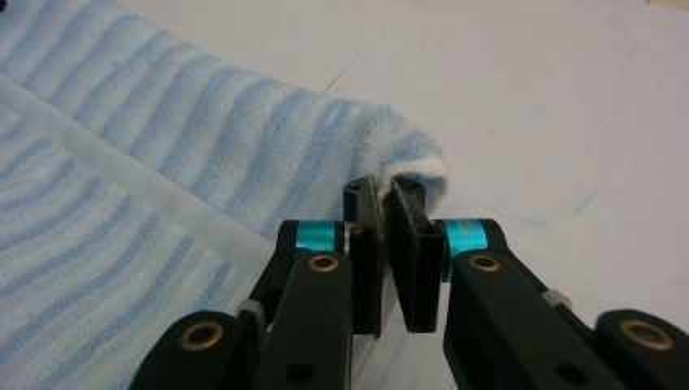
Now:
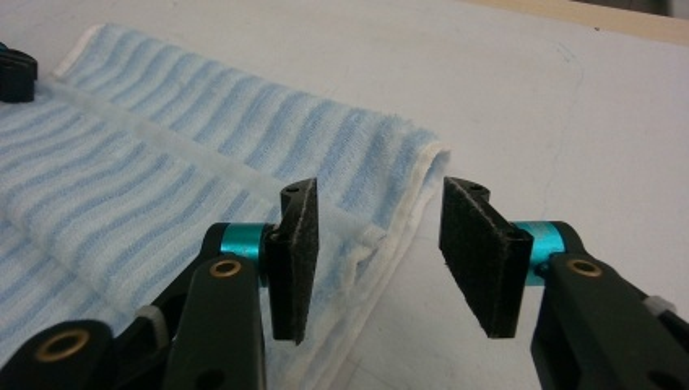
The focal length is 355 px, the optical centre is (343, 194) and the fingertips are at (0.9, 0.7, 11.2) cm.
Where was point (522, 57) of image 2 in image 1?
[569, 27]
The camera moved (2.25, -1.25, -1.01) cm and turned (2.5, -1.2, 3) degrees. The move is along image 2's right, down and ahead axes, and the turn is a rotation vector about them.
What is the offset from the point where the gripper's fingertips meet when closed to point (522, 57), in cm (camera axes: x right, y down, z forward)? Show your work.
Match in image 1: (569, 27)
Lens distortion: small
With the camera's turn undone = (569, 27) rotated by (-2.5, 1.2, -3) degrees = (566, 32)
Disparity in x = 566 - 522 = 44 px
Pixels from centre = 566 - 343 = 223 px
Depth = (focal length * move right - pixels from centre * move ahead) / disparity = (355 * 2.25 - 223 * (-1.01)) / 44 = (798.75 - (-225.23)) / 44 = 1023.98 / 44 = 23.3 cm
Right of the camera = (x - centre x) * depth / focal length = (522 - 343) * 23.3 / 355 = 11.7 cm
Down from the camera = (y - centre y) * depth / focal length = (57 - 194) * 23.3 / 355 = -9.0 cm
From the fingertips = (right, down, depth) - fingertips = (11.7, -9.0, 23.3) - (0.9, 0.7, 11.2) = (10.8, -9.7, 12.1) cm
If I closed now, would that point be between the fingertips? no
